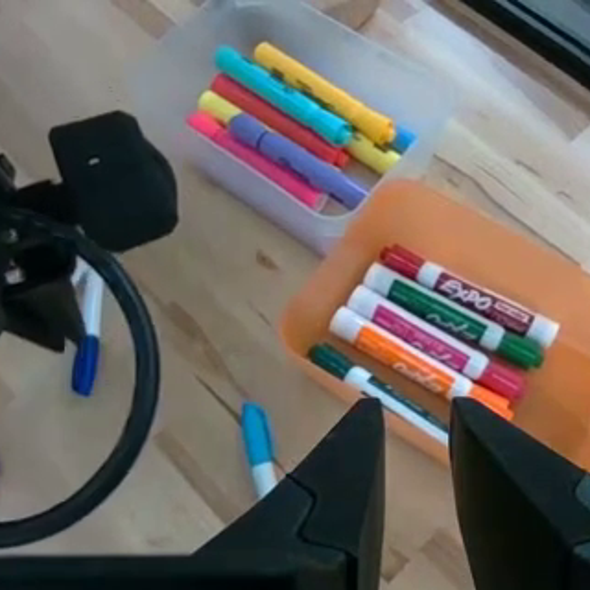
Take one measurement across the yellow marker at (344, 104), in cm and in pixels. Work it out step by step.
True size ≈ 12.1 cm
Edges: (256, 46), (393, 137)
Apparent size = sqrt((393 - 256)^2 + (137 - 46)^2) = 164 px
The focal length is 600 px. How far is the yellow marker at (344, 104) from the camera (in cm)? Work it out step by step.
Distance from the camera = focal length * true size / apparent size = 600 * 12.1 / 164 = 44.3 cm
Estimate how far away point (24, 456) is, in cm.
35.3
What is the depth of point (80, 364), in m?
0.369
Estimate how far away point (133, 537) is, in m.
0.336
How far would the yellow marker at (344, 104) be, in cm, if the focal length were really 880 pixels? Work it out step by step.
Distance from the camera = focal length * true size / apparent size = 880 * 12.1 / 164 = 64.9 cm
